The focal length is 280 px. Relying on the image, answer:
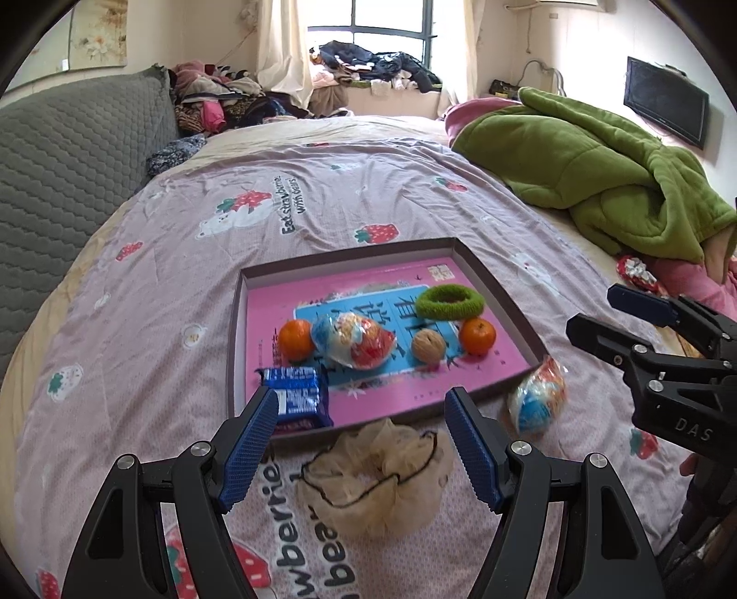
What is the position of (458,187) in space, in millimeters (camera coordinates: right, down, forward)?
(212, -290, 572)

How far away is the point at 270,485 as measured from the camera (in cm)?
19.2

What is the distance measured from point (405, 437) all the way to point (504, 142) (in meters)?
0.774

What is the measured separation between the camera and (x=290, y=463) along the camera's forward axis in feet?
0.675

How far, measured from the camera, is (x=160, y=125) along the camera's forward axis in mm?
893

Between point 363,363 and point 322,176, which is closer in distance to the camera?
point 363,363

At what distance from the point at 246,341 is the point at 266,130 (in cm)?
131.6

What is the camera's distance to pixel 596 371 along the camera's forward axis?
0.837 ft

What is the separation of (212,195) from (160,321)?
38.7 centimetres

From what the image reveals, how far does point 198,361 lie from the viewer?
268mm

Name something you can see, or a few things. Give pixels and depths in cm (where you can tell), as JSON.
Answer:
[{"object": "blue packet", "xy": [300, 399], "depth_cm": 22.2}, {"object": "orange", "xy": [296, 340], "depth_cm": 26.0}, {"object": "green ring", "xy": [451, 302]}, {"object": "wrapped egg", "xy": [353, 340], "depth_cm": 23.7}, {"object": "beige net pouf", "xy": [376, 475]}, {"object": "walnut", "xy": [429, 347], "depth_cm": 25.8}]

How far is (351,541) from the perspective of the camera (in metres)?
0.161

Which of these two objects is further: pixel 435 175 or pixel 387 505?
pixel 435 175

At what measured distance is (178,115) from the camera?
3.559 feet

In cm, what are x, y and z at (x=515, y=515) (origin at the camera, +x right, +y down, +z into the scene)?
(3.6, 4.7, 4.8)

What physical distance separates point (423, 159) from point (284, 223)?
471 millimetres

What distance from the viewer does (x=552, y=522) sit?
0.506ft

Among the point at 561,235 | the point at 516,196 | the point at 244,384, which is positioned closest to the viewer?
the point at 244,384
